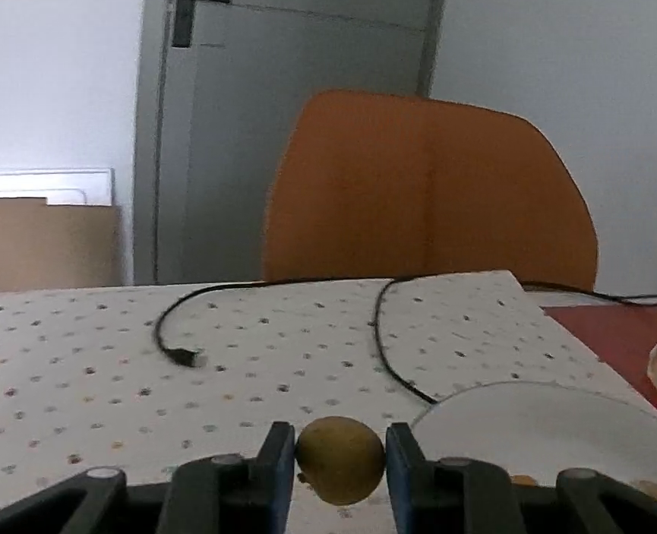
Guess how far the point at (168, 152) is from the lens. ~150.9 cm
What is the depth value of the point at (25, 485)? ~23.9 cm
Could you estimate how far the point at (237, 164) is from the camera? ~158.4 cm
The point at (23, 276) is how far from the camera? ~140.8 cm
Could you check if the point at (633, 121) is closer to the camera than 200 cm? yep
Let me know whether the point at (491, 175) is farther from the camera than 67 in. nope
